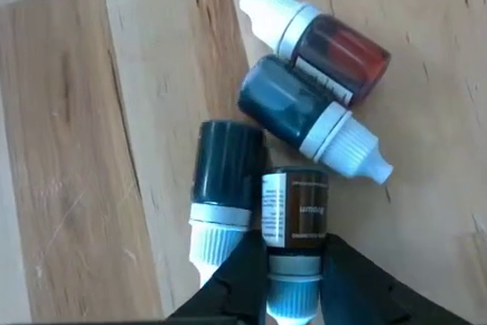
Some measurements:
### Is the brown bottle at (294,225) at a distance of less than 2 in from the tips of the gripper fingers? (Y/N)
Y

